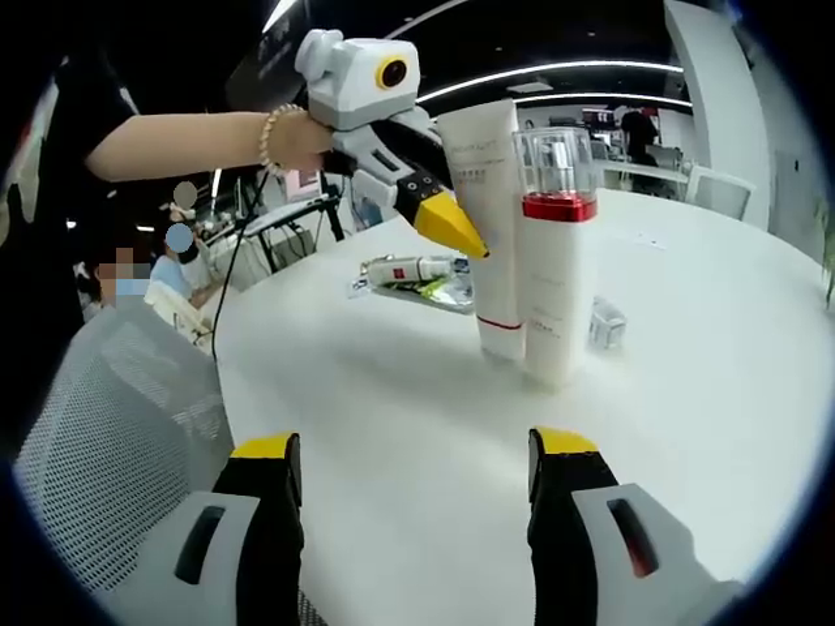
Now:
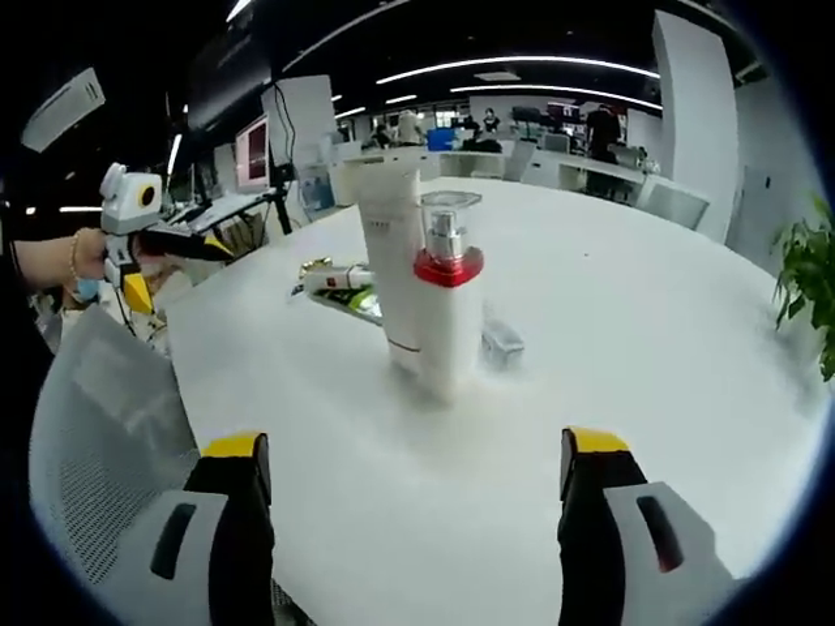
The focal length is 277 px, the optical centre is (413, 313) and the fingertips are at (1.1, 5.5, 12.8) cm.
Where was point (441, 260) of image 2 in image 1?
[555, 194]
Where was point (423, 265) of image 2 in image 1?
[534, 201]
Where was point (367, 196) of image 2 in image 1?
[455, 143]
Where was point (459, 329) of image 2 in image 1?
[579, 282]
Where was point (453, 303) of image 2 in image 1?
[574, 245]
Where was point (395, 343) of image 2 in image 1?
[489, 322]
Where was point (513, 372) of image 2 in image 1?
[615, 353]
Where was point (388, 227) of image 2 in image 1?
[483, 175]
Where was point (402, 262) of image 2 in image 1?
[501, 213]
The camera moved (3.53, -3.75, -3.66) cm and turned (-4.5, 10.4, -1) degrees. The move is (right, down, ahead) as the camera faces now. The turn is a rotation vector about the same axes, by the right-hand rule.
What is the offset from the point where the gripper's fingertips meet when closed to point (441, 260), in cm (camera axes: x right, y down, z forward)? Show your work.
In image 1: (555, 194)
Lens distortion: too large to triangulate
Estimated depth ≈ 16.0 cm
Right of the camera = (x − centre x) × depth ÷ focal length = (441 − 413) × 16.0 ÷ 277 = 1.6 cm
Down from the camera = (y − centre y) × depth ÷ focal length = (260 − 313) × 16.0 ÷ 277 = -3.1 cm
Offset = (right, down, depth) − fingertips = (1.6, -3.1, 16.0) − (1.1, 5.5, 12.8) = (0.5, -8.6, 3.2) cm
Between the fingers? no
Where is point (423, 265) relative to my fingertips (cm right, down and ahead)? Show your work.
In image 1: (534, 201)
Lens distortion: too large to triangulate
Estimated depth ≈ 16.7 cm
Right of the camera = (x − centre x) × depth ÷ focal length = (423 − 413) × 16.7 ÷ 277 = 0.6 cm
Down from the camera = (y − centre y) × depth ÷ focal length = (265 − 313) × 16.7 ÷ 277 = -2.9 cm
Offset = (right, down, depth) − fingertips = (0.6, -2.9, 16.7) − (1.1, 5.5, 12.8) = (-0.5, -8.4, 3.9) cm
Between the fingers? no
